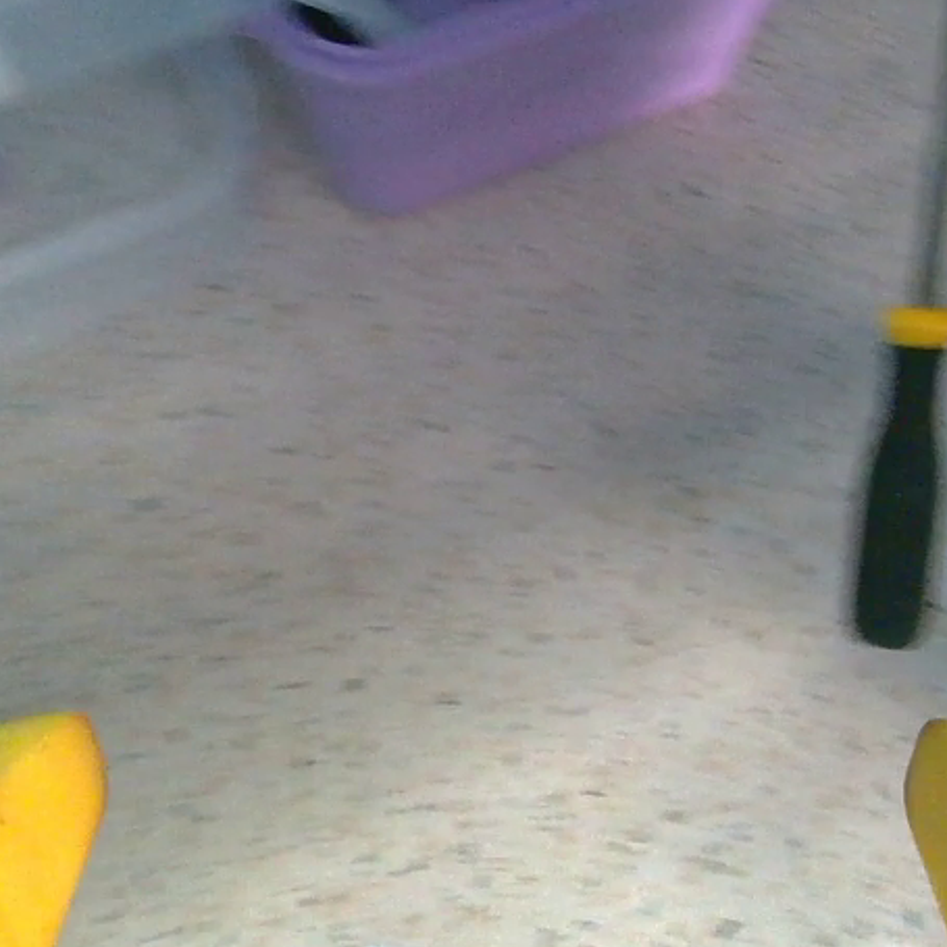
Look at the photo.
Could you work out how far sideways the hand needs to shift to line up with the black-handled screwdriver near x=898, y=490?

right: 6.7 centimeters

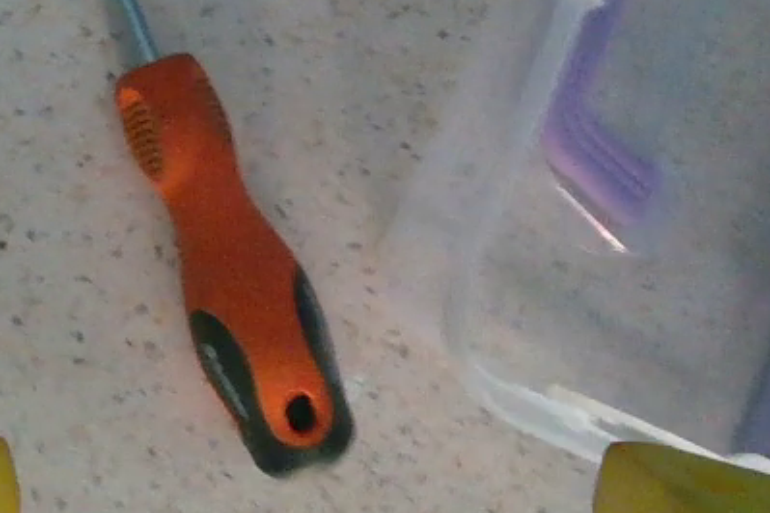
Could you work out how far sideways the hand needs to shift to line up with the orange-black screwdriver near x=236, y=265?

left: 1.5 centimeters

